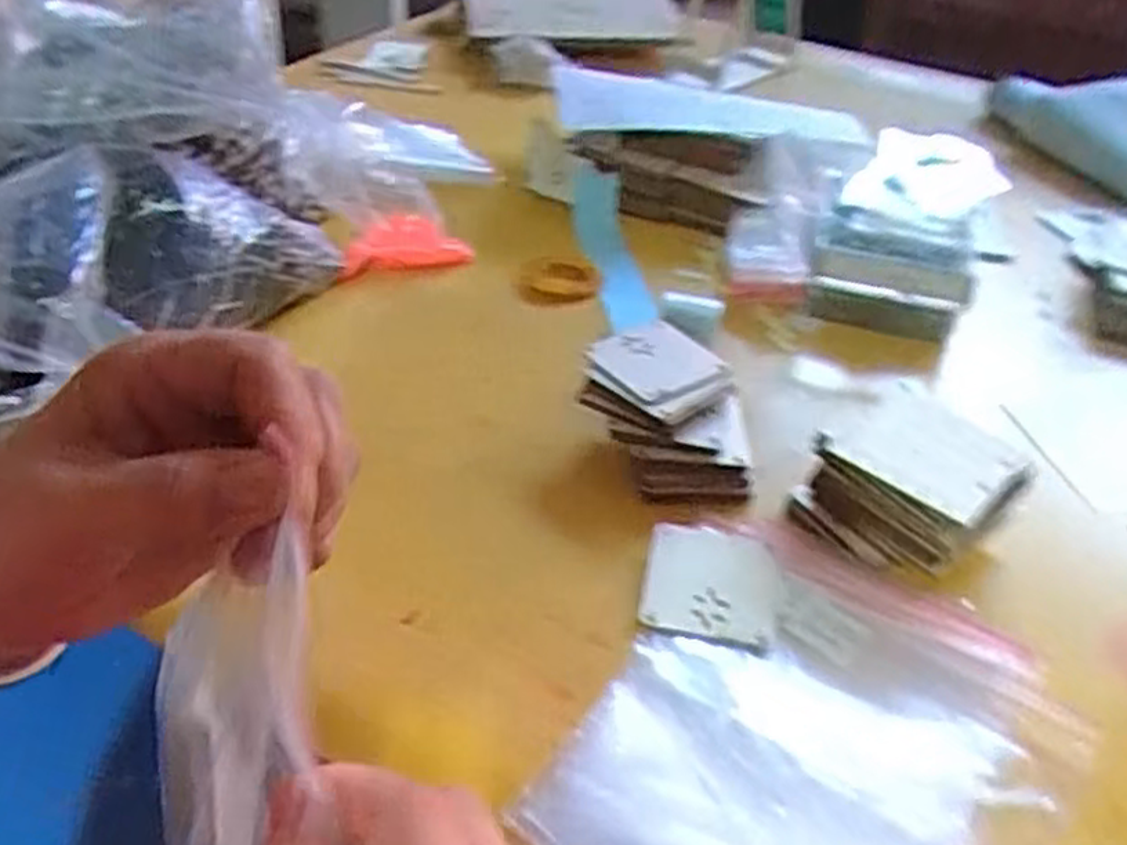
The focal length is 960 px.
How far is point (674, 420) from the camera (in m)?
0.60
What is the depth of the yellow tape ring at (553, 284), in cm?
78.7
